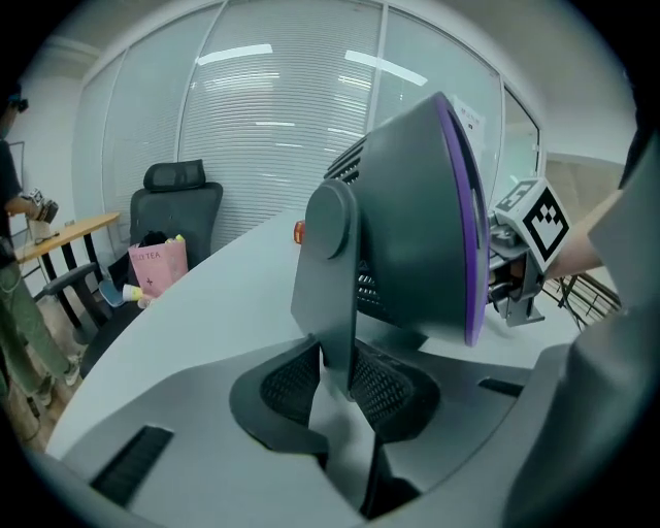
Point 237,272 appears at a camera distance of two hundred twenty-three millimetres.
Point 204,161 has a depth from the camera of six hundred forty-two millimetres.
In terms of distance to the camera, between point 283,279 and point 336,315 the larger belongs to point 283,279.
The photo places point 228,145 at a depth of six hundred thirty-one millimetres.
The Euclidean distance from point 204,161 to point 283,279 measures nine hundred eighty-five millimetres.
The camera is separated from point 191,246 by five hundred seventy-five millimetres.
